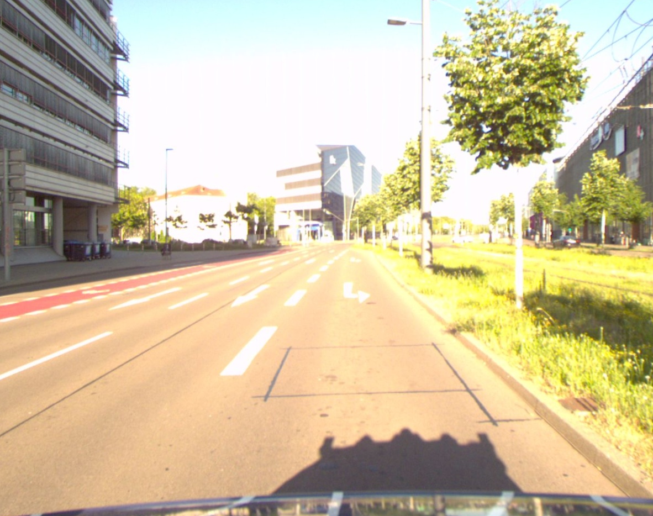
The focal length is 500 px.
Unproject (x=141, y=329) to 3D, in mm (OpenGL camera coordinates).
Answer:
(-3515, -1355, -9740)

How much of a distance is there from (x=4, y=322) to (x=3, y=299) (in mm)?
5704

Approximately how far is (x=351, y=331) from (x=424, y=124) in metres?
9.47

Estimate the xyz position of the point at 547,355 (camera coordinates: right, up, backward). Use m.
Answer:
(2.52, -1.10, -5.70)

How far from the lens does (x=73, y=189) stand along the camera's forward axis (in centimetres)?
3370

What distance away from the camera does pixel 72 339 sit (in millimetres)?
9093

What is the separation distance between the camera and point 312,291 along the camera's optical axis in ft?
49.3

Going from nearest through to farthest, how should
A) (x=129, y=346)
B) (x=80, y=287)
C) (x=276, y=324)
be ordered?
(x=129, y=346)
(x=276, y=324)
(x=80, y=287)

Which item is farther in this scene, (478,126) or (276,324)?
(276,324)

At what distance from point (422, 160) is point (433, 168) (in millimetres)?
511

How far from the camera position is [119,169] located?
1802 inches

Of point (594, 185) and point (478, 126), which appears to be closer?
point (478, 126)

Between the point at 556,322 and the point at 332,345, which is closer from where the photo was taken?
the point at 332,345

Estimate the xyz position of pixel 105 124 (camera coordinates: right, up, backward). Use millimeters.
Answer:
(-17231, 10519, -39447)

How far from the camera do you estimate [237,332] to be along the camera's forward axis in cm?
909

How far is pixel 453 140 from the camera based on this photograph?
9275mm

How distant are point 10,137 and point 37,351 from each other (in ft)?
74.5

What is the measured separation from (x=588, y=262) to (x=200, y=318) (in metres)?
22.0

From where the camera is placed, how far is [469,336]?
278 inches

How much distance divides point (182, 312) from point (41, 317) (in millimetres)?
3335

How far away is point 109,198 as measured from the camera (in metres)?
40.2

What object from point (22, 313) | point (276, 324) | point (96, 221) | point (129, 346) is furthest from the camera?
point (96, 221)

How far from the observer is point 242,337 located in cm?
861
